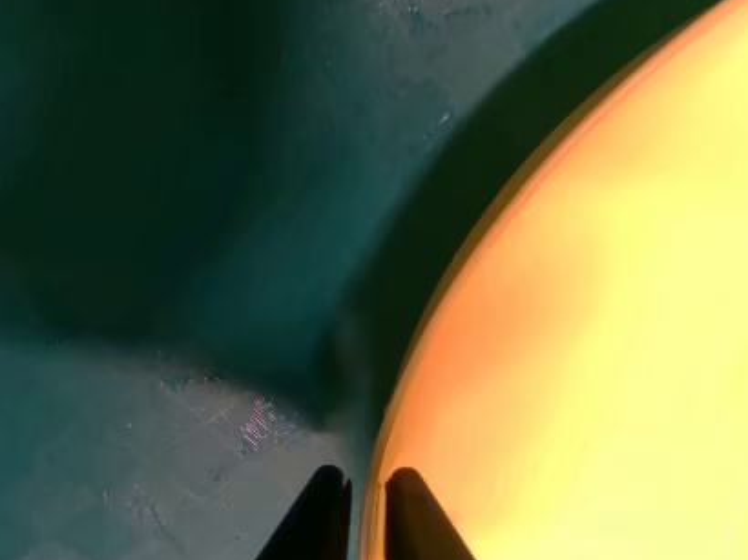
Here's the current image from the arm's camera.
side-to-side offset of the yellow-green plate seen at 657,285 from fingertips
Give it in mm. 52 to the right
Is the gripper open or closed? slightly open
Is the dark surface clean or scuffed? scuffed
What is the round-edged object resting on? a dark teal, scuffed surface
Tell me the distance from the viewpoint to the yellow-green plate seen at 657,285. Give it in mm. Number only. 104
